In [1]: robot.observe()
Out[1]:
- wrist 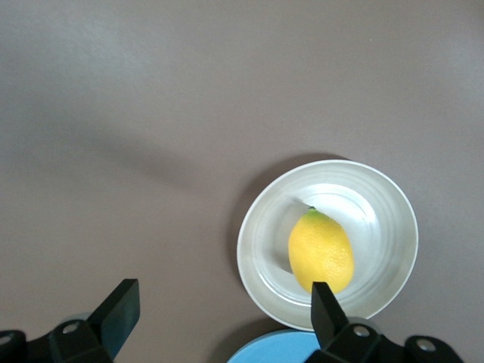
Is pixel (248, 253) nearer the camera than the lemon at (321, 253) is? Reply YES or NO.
NO
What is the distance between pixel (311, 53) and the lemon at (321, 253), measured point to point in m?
0.199 m
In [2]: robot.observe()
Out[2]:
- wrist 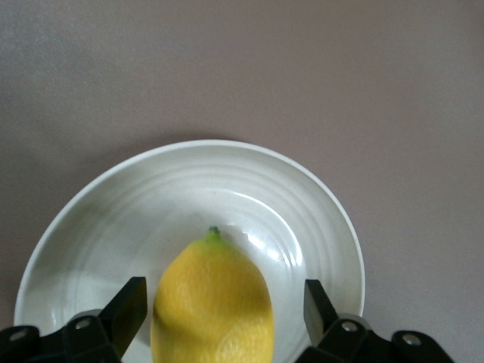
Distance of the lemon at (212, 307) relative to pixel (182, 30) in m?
0.152 m
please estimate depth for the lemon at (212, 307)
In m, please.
0.131 m
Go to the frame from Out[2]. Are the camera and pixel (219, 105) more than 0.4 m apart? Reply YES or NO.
NO
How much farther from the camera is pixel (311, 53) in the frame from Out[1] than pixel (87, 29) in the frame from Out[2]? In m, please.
0.140 m
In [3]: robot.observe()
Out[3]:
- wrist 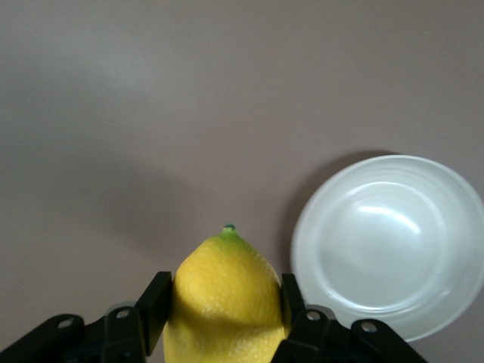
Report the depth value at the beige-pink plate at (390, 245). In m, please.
0.310 m
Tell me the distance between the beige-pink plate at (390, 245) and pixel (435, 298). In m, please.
0.077 m
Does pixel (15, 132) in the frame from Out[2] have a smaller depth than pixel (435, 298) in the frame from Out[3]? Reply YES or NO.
YES
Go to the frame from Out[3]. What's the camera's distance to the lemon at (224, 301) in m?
0.131 m
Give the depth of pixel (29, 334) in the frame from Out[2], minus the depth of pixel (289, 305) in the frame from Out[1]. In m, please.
-0.235 m
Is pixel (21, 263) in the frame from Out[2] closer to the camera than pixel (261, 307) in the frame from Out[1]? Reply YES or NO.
YES
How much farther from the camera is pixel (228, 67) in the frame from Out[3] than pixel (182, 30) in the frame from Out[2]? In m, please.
0.121 m
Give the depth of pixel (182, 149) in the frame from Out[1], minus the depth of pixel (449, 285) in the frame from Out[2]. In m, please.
0.060 m
